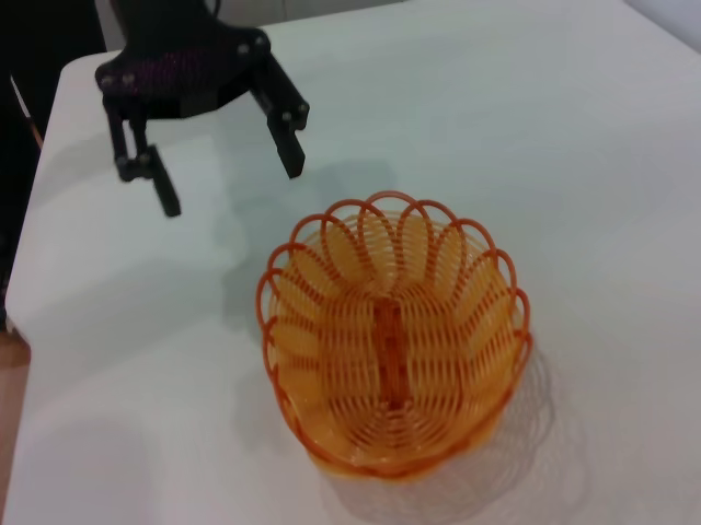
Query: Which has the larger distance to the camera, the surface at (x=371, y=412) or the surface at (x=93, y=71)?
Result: the surface at (x=93, y=71)
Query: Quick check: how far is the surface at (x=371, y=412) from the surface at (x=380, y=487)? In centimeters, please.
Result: 3.5 centimeters
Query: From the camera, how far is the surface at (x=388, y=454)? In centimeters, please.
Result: 31.0 centimeters
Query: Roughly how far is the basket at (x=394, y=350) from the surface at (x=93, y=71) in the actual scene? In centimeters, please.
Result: 50.1 centimeters
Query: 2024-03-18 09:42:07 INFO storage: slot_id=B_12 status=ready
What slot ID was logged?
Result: The logged slot ID was B_12.
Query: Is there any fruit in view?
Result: No, there is no fruit in view.
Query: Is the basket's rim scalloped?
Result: Yes, its rim is made of looped scallops.
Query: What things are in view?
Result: A woven basket, a white table and a dark gripper.
